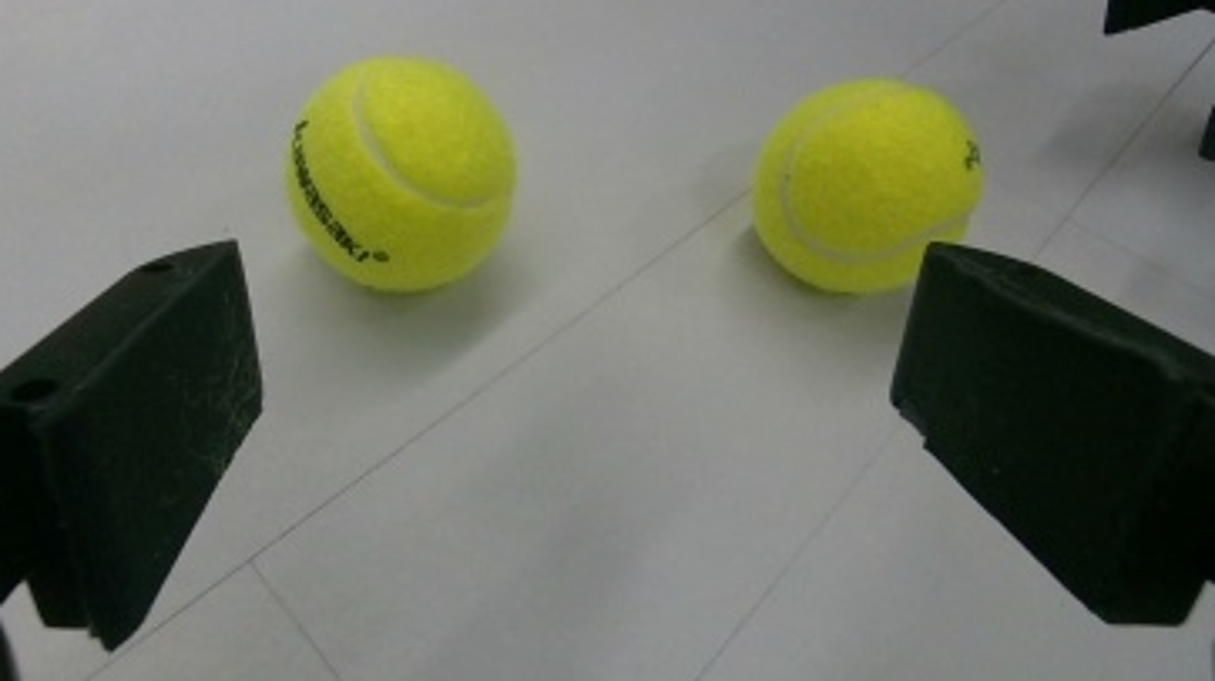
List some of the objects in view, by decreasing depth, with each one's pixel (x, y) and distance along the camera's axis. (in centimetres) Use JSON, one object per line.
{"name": "yellow tennis ball", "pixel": [857, 179], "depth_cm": 20.2}
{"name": "yellow tennis ball", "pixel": [401, 172], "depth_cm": 18.3}

